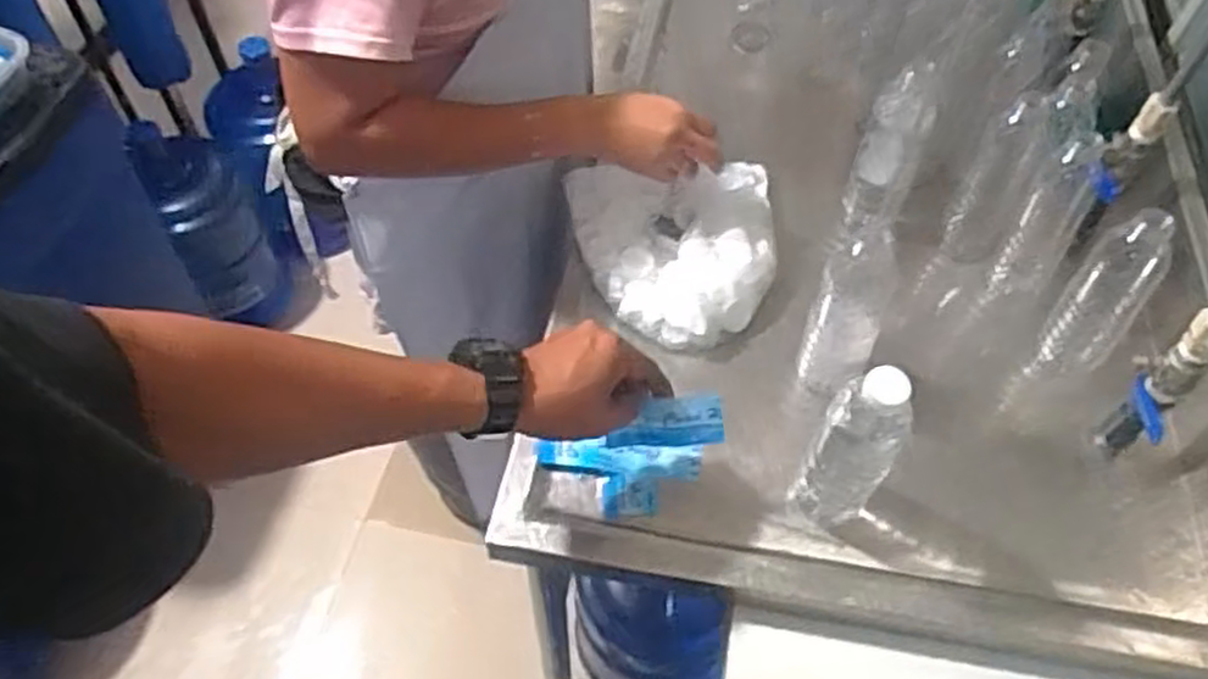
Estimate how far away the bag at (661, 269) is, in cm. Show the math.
Opposite edges: (575, 242), (776, 242)
Actual span: about 20.5 cm
Span in pixels = 776 - 575 = 201 px
Focal length: about 880 px
Distance from the camera = focal length * actual span / span in pixels = 880 * 20.5 / 201 = 89.8 cm
